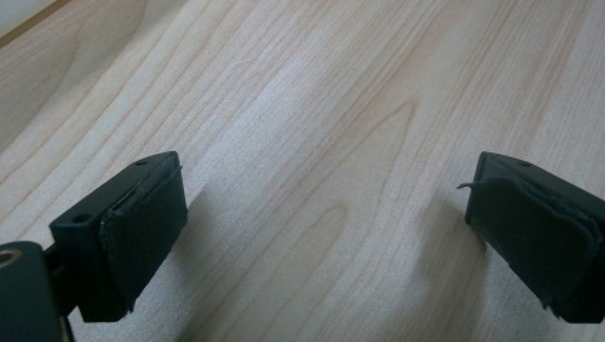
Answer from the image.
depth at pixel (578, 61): 12.3 centimetres
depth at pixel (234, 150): 10.7 centimetres
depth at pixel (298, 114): 11.3 centimetres
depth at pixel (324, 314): 8.7 centimetres
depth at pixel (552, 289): 6.2 centimetres
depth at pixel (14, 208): 9.9 centimetres
